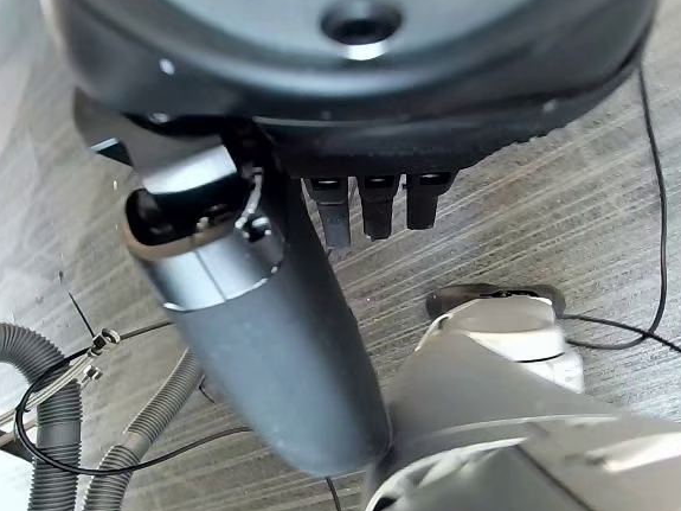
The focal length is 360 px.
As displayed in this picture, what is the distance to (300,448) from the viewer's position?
0.09 metres

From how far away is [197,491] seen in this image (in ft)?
2.61

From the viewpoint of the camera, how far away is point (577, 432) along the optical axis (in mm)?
105

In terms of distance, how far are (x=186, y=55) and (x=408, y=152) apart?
0.130ft

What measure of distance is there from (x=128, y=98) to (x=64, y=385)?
1.507ft

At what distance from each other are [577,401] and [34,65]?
156.6 centimetres

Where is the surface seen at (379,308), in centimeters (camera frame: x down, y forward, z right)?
(9.8, 65.0, 7.2)

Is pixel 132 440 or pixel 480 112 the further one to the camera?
pixel 132 440

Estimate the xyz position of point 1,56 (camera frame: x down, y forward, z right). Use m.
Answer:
(-0.672, 1.194, -1.144)

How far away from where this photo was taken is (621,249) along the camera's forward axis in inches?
20.39

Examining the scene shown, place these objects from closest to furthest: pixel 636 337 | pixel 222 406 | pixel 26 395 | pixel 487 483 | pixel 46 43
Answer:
pixel 487 483 → pixel 26 395 → pixel 636 337 → pixel 222 406 → pixel 46 43

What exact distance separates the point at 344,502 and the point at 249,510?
9.26 inches

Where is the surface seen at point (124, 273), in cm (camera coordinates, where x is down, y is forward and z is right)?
(4.6, 91.1, -55.7)

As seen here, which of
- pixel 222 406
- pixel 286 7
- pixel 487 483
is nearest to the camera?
pixel 286 7

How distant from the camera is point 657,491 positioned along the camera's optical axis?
78mm

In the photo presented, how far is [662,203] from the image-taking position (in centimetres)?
50.7

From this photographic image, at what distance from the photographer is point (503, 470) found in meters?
0.10

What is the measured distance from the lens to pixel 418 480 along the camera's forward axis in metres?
0.11

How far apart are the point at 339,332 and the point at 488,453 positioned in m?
0.07

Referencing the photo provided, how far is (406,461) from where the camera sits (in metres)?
0.11

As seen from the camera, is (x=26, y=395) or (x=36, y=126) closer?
(x=26, y=395)

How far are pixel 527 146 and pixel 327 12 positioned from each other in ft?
2.03

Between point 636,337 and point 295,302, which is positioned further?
point 636,337
